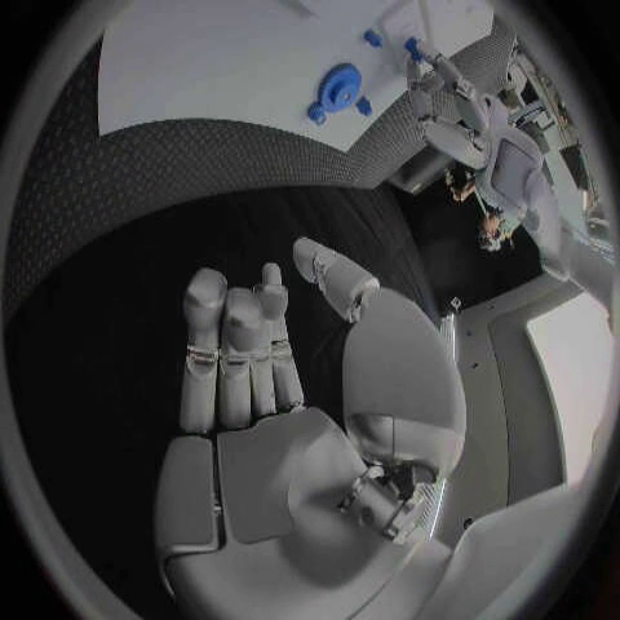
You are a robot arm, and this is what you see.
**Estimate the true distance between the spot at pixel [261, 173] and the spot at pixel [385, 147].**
Approx. 0.364 m.

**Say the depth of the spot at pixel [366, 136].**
Approx. 0.287 m.

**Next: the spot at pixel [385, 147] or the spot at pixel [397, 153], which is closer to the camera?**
The spot at pixel [385, 147].

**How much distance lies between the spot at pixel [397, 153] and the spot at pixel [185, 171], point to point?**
Approx. 0.589 m.

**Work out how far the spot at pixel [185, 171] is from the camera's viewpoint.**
Approx. 0.149 m.

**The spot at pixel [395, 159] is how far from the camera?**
Approx. 0.470 m.

